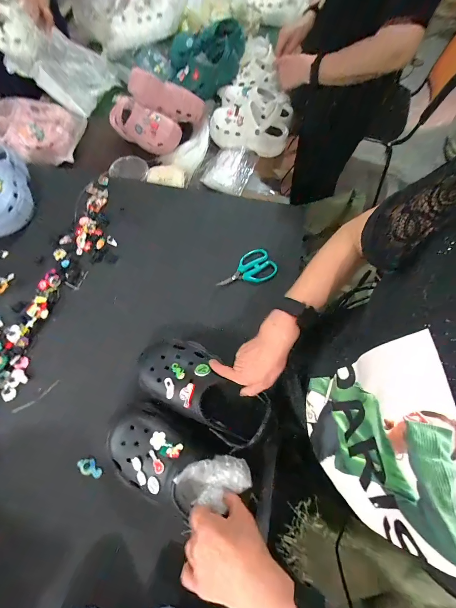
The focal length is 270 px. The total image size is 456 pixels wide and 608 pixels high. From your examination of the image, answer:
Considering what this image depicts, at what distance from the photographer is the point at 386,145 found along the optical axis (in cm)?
135.3

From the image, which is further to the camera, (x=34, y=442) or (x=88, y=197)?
(x=88, y=197)

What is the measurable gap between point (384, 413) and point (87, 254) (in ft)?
2.24

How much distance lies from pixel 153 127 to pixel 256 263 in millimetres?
649

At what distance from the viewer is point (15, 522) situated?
44.7 cm

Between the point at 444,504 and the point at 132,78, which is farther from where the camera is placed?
the point at 132,78

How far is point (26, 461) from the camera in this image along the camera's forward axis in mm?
479

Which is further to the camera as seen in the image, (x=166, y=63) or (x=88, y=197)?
(x=166, y=63)

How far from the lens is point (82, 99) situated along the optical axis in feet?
3.33

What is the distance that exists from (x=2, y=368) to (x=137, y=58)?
1242 mm

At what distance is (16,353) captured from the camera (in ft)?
1.81

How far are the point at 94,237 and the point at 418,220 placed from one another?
67.2cm

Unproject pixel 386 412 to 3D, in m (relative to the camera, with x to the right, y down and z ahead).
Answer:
(0.135, 0.092, 0.228)

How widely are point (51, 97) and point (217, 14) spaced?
0.88 metres

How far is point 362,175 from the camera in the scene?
1.23 metres

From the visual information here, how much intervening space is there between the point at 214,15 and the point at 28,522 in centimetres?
195.4

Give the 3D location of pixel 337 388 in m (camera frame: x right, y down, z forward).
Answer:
(0.126, 0.097, 0.308)

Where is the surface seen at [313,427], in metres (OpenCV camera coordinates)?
(0.110, 0.158, 0.344)

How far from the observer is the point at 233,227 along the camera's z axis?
2.686ft

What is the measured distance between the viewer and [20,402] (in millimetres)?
519

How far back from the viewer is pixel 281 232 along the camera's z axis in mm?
847

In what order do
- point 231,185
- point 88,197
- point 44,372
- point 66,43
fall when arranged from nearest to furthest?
point 44,372, point 88,197, point 231,185, point 66,43

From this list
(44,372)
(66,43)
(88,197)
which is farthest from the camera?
(66,43)
